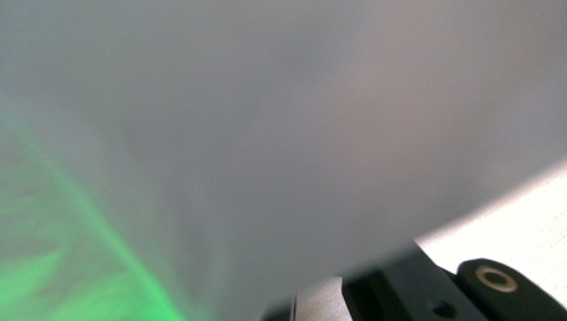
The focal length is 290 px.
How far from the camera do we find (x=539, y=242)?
0.323 feet

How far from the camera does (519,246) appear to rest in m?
0.09

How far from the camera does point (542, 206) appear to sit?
10.3 cm

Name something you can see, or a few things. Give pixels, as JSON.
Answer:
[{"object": "bin bag", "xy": [268, 134]}]

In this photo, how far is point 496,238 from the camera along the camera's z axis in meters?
0.10

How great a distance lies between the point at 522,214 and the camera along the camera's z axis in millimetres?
101
